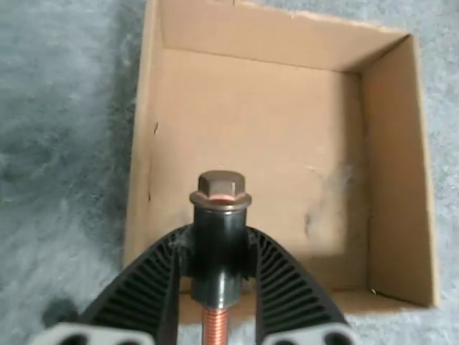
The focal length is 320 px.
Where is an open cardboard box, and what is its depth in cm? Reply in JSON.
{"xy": [158, 144], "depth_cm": 19.7}
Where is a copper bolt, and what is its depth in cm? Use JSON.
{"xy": [220, 188], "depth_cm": 10.7}
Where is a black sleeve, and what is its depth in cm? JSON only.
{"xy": [216, 262], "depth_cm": 10.9}
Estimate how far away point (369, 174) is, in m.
0.218
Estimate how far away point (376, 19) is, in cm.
25.3
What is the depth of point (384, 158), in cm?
20.5
